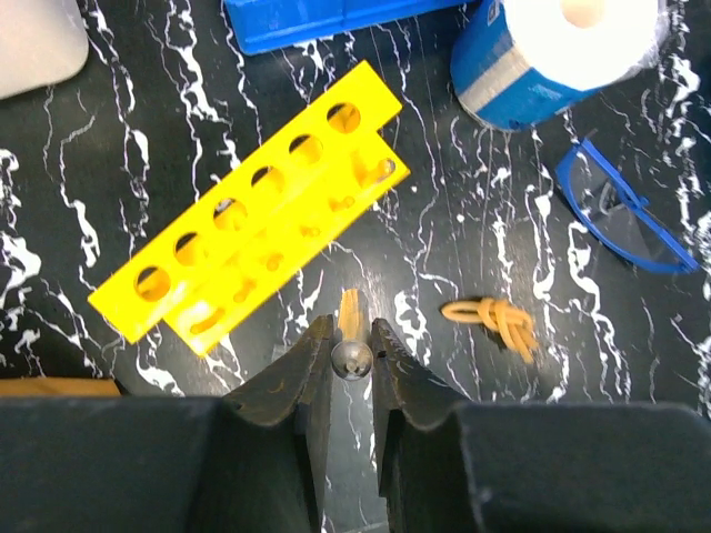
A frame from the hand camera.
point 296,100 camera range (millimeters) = 361
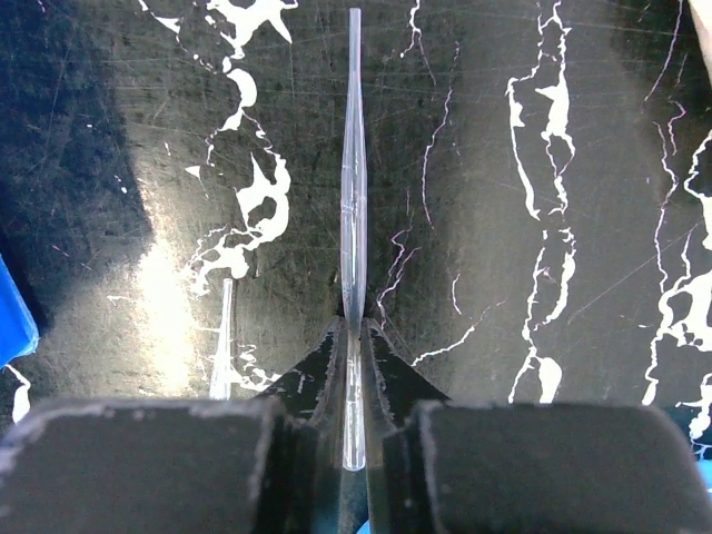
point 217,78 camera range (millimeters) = 119
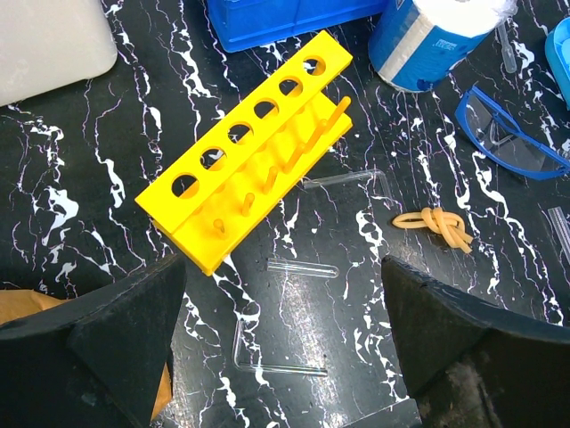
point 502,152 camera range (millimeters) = 436
